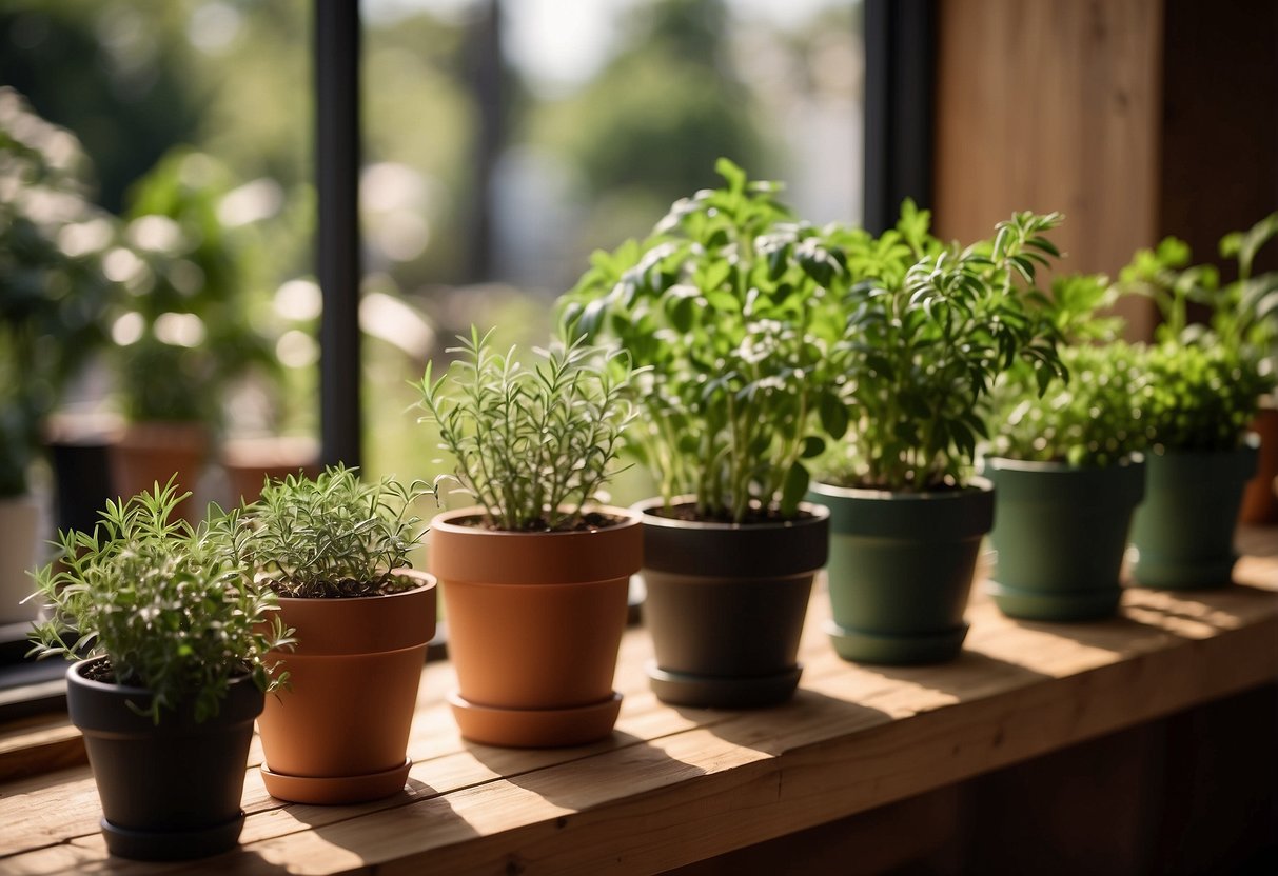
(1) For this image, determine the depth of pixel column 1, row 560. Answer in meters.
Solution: 1.765
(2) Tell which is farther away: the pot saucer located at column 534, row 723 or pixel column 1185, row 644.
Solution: pixel column 1185, row 644
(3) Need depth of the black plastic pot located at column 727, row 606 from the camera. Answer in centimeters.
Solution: 129.8
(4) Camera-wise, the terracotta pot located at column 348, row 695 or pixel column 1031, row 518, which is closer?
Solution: terracotta pot located at column 348, row 695
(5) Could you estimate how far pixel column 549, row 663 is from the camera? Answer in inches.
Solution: 48.4
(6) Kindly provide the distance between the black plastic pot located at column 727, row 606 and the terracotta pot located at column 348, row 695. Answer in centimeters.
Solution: 28.5
